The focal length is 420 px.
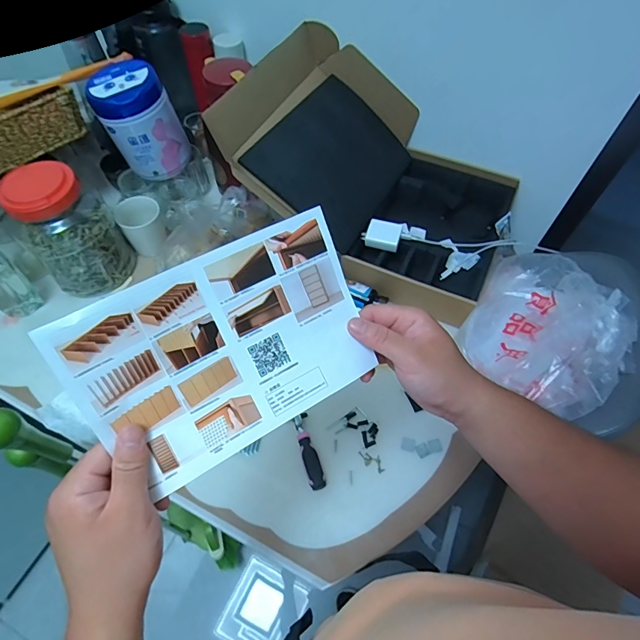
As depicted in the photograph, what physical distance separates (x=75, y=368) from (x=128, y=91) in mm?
638

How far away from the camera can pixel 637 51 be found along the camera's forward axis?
2.076ft

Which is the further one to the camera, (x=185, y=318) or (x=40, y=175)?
(x=40, y=175)

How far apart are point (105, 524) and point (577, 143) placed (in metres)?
0.930

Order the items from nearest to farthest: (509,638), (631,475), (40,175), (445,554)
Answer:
(509,638) → (631,475) → (40,175) → (445,554)

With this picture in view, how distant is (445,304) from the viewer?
72.8 centimetres

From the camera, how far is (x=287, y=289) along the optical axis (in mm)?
321

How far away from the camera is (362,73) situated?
0.839 meters

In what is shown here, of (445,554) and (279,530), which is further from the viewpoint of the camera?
(445,554)

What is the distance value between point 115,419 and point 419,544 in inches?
46.69

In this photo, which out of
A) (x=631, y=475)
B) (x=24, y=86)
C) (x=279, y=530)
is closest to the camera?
(x=631, y=475)

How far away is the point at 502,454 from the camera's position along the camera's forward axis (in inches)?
13.15

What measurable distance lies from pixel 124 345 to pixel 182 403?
0.059 meters

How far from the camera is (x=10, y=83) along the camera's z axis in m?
0.825

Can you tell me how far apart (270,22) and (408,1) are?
29.3 cm

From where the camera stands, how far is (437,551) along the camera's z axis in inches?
47.81

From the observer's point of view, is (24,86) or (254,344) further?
(24,86)

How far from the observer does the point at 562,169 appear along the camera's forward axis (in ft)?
2.720

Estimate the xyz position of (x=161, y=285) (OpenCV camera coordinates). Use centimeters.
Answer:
(-10.6, -2.3, 27.9)

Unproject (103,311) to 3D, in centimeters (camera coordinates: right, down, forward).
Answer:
(-13.5, -0.5, 26.0)

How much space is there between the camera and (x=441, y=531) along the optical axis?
123.6 centimetres

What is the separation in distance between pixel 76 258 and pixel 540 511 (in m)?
0.761

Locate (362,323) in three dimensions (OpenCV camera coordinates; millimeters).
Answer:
(35, 3, 339)
